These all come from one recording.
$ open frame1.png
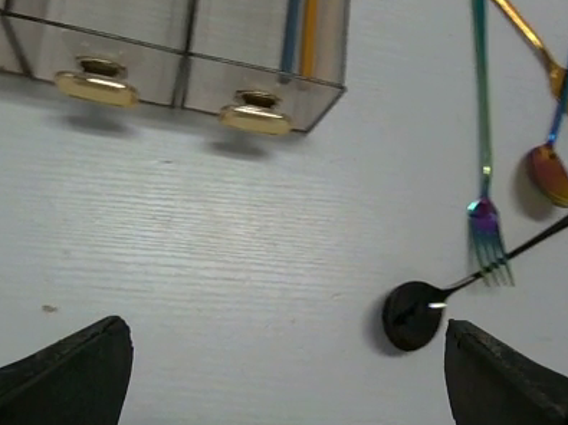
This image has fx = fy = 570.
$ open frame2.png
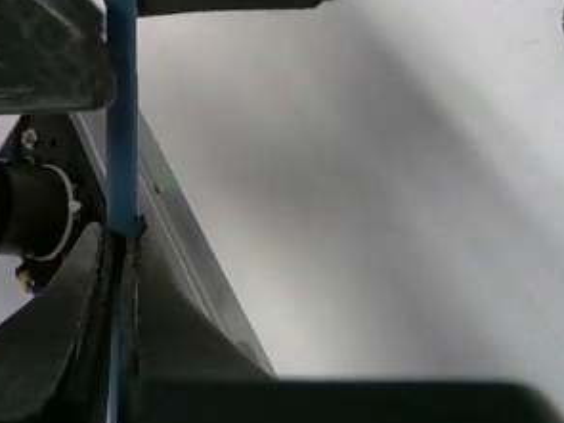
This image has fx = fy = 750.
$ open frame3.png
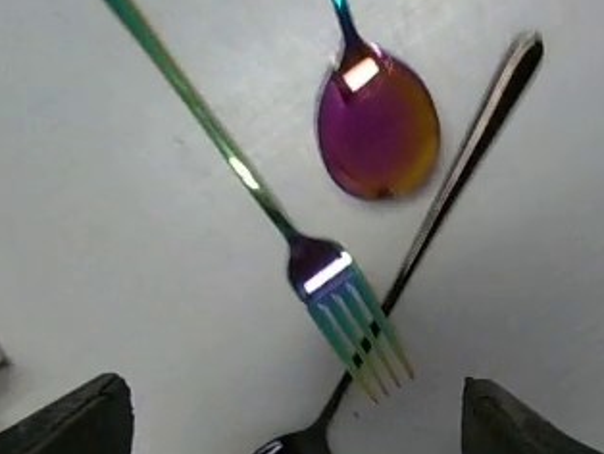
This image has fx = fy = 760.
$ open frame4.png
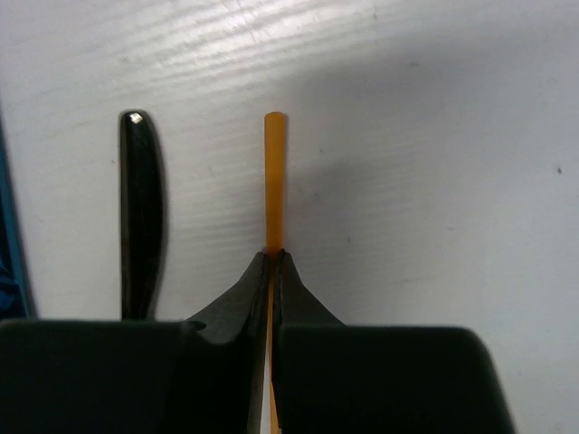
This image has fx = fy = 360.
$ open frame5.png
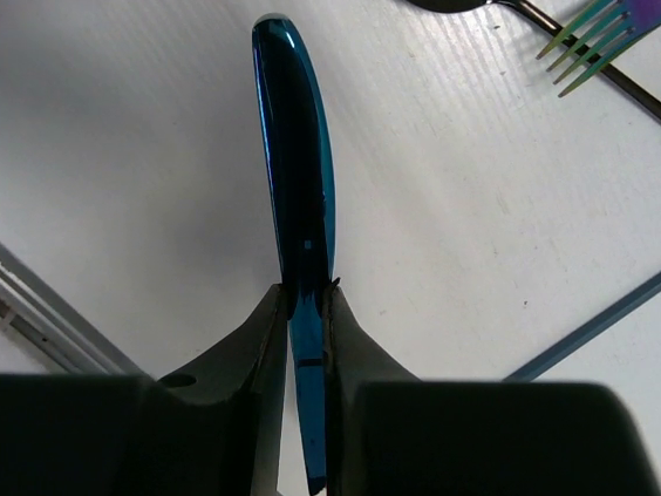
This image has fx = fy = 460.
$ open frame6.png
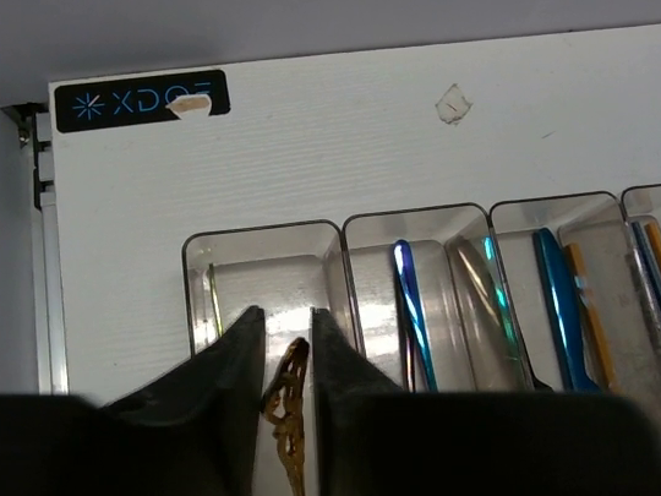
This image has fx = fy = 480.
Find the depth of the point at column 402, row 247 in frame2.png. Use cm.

Approx. 35.1 centimeters.

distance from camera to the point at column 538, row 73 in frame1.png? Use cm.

Approx. 40.2 centimeters.

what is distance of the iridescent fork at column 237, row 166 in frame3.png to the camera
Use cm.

Approx. 26.9 centimeters.

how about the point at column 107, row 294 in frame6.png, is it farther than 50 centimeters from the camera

No.

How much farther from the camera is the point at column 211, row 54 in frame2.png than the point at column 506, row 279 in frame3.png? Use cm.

18.4 centimeters.

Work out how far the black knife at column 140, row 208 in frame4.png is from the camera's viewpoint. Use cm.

Approx. 13.9 centimeters.

